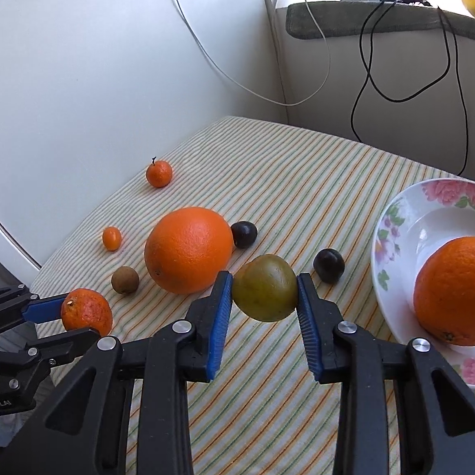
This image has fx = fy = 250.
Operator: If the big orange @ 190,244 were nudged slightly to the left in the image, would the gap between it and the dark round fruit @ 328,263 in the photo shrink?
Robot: No
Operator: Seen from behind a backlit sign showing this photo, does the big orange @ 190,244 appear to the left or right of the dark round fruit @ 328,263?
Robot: Right
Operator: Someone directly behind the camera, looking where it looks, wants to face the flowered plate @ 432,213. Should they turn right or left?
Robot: Right
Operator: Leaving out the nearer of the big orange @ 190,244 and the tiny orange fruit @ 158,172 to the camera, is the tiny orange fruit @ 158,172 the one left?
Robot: Yes
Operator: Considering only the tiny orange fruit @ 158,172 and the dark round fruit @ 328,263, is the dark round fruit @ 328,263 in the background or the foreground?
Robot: The foreground
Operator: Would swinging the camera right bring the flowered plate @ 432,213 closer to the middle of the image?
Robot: Yes
